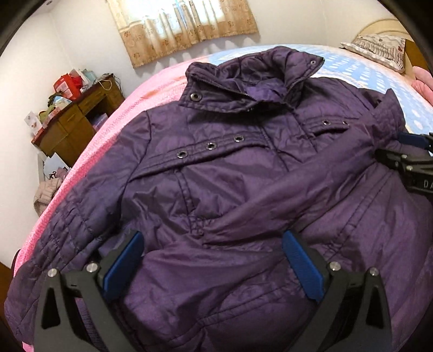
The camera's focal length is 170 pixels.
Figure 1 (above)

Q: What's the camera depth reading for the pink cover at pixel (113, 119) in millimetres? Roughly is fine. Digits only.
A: 389
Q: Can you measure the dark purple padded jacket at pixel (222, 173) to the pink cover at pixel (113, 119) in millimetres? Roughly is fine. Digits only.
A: 433
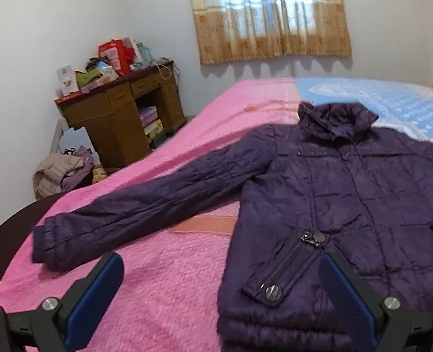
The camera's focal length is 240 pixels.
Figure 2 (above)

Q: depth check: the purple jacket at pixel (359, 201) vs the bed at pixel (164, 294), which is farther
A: purple jacket
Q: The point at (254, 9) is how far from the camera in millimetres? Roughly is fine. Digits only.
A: 1692
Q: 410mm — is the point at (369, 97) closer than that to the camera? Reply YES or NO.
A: NO
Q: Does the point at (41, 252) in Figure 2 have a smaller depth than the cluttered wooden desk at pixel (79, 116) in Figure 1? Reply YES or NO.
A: YES
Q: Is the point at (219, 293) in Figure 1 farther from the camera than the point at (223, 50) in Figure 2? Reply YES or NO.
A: NO
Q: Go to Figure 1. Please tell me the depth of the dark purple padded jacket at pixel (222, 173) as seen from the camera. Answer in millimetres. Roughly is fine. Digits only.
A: 124
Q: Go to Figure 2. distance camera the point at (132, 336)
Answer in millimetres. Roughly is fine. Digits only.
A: 206
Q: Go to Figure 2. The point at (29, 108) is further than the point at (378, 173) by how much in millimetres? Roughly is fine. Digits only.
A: 877
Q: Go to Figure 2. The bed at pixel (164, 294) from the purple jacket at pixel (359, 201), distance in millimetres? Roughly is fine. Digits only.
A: 286
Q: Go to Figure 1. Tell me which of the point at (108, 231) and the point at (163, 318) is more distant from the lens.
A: point at (108, 231)
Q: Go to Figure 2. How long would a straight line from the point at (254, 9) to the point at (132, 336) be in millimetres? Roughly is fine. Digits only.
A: 2278
